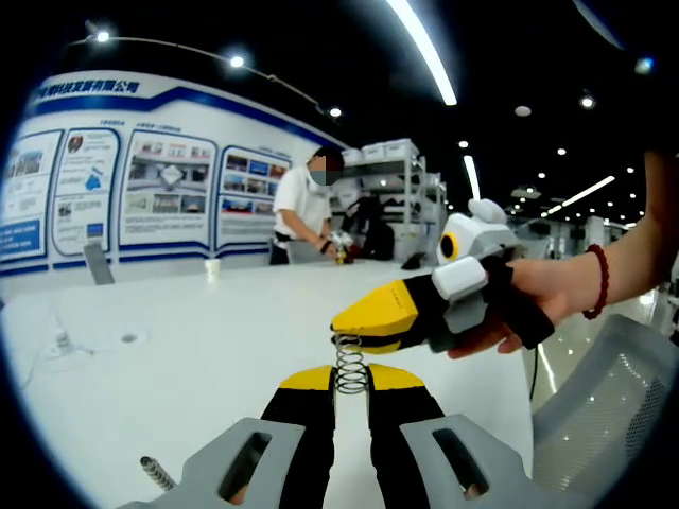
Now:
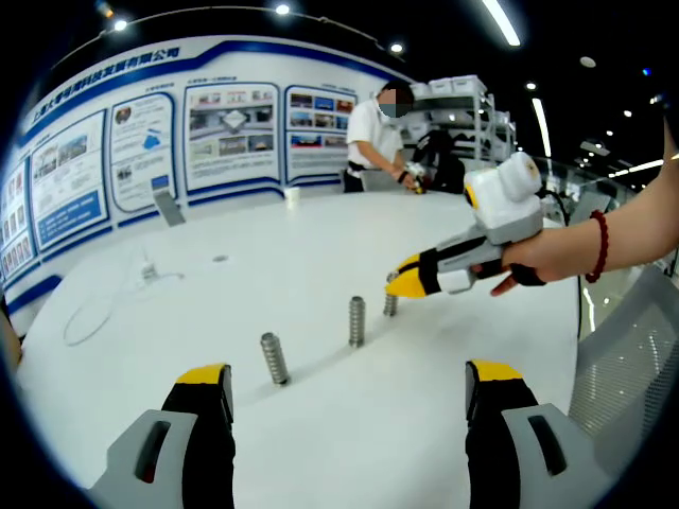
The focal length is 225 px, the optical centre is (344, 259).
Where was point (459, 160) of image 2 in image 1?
[389, 225]
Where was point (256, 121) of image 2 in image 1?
[191, 180]
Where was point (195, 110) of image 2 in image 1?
[137, 158]
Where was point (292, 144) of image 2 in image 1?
[223, 209]
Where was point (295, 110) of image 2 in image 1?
[230, 173]
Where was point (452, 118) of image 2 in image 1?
[383, 183]
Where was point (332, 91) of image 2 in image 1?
[268, 155]
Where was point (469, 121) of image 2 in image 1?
[400, 185]
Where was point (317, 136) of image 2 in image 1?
[248, 202]
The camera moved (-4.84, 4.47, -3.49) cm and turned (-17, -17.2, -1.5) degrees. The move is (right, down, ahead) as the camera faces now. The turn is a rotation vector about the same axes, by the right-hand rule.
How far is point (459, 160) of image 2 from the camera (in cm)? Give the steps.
In image 1: (389, 225)
Lens distortion: too large to triangulate
Depth by eye ≈ 206.3 cm
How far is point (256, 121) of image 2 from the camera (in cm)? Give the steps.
In image 1: (191, 180)
Lens distortion: too large to triangulate
Depth by eye ≈ 175.8 cm
